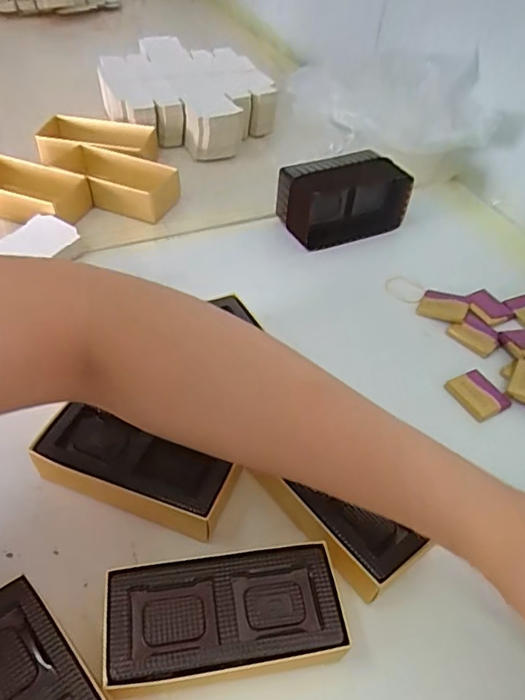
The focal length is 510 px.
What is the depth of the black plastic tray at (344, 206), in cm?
49.7
